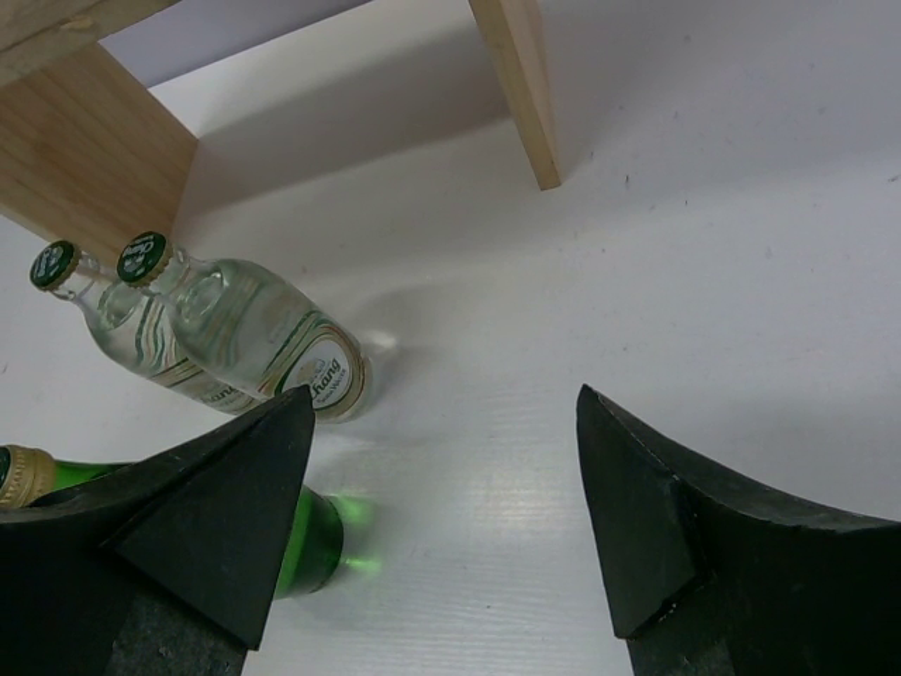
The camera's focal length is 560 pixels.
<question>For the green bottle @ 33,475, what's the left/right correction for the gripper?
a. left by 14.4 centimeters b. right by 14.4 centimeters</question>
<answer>a</answer>
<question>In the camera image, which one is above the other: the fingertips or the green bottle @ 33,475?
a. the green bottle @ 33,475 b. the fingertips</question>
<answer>b</answer>
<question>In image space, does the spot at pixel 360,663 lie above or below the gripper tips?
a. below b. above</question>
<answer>a</answer>
